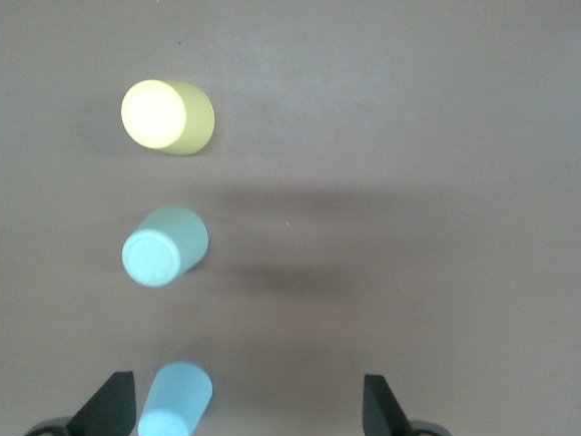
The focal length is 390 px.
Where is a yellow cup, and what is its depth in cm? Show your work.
Pixel: (168, 115)
Endpoints: (165, 152), (170, 82)
Apparent size = sqrt((170 - 165)^2 + (152 - 82)^2) = 70 px
True size ≈ 5.9 cm
Distance from the camera = focal length * true size / apparent size = 390 * 5.9 / 70 = 32.9 cm
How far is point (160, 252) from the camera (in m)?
0.358
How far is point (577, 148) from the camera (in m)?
0.404
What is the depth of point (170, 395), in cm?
43.8
